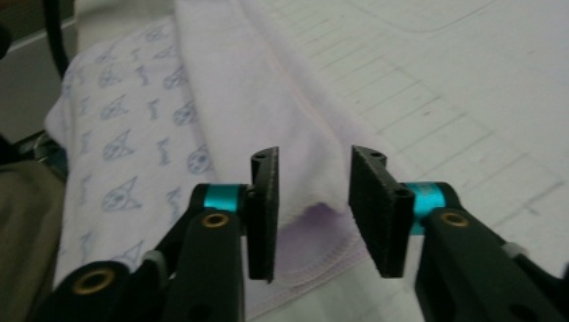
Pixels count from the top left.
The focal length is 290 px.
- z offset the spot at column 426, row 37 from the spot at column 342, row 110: 2.9 centimetres.
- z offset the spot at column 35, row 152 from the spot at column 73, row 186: 84.2 centimetres.
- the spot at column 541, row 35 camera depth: 19.9 centimetres.
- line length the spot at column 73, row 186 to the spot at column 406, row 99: 24.1 centimetres.
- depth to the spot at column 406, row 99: 19.3 centimetres.
